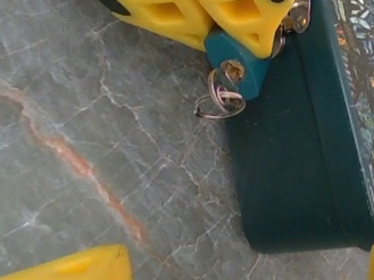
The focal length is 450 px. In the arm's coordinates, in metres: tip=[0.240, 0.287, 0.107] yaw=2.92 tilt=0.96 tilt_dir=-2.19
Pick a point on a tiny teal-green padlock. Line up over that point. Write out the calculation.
Tiny teal-green padlock: at (228, 54)
Going straight down, the gripper lands at: (133, 275)
Offset right in the image ≈ 0.003 m
Offset up in the image ≈ 0.060 m
Image right, in the arm's axes = (cos(yaw), sin(yaw)) = (cos(2.92), sin(2.92)) = (-0.976, 0.220)
Image up, in the arm's axes = (-sin(yaw), cos(yaw)) = (-0.220, -0.976)
Move = offset right × image right + offset up × image up = 0.003 × (-0.976, 0.220) + 0.060 × (-0.220, -0.976) = (-0.016, -0.058) m
New position = tip + move = (0.240, 0.287) + (-0.016, -0.058) = (0.224, 0.229) m
Length of the move = √((-0.016)² + (-0.058)²) = 0.060 m
Lined up before the move (within 0.02 m)? 0.060 ≥ 0.02, so no
